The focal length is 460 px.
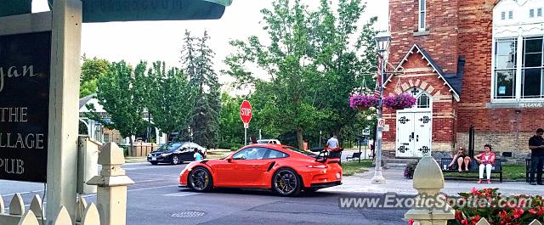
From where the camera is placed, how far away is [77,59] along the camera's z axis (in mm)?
2564

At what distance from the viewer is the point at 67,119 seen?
8.18 ft

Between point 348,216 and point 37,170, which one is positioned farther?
point 348,216

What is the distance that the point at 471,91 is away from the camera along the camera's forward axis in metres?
22.9

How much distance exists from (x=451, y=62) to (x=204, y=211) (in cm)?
1655

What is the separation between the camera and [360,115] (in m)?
34.9

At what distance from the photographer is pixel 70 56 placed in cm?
251

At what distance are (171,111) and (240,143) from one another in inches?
981

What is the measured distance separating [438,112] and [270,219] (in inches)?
592

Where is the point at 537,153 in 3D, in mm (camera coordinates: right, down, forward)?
(8410, 1292, 14703)

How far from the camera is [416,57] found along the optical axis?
22.1m

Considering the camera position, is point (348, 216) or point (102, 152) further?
point (348, 216)

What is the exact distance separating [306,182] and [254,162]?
1.58 metres

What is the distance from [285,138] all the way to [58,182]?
1669 inches

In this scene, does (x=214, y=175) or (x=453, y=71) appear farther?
(x=453, y=71)

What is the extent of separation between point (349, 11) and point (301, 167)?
22241 millimetres

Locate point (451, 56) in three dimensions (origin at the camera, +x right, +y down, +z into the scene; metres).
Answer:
(8.58, -2.68, 22.16)

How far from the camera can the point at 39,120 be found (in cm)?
260

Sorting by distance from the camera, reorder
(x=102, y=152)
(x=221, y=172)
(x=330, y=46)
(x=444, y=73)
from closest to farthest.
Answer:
1. (x=102, y=152)
2. (x=221, y=172)
3. (x=444, y=73)
4. (x=330, y=46)

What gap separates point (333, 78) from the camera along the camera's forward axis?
28.6 meters

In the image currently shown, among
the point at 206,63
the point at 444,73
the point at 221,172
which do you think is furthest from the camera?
the point at 206,63

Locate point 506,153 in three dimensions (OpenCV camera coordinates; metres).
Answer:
(11.25, 1.96, 22.31)

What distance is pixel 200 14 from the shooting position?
9.84 ft
